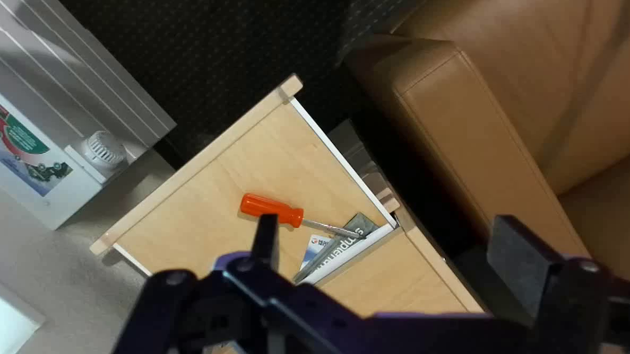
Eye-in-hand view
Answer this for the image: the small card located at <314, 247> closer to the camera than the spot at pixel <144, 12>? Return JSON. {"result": true}
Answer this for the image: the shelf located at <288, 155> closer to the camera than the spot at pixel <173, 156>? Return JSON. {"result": true}
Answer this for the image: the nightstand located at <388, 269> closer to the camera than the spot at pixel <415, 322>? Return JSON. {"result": false}
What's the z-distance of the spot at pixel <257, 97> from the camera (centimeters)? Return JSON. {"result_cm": 122.3}
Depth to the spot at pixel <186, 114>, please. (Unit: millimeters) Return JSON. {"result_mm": 1237}
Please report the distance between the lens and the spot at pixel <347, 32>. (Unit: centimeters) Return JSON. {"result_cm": 115.2}
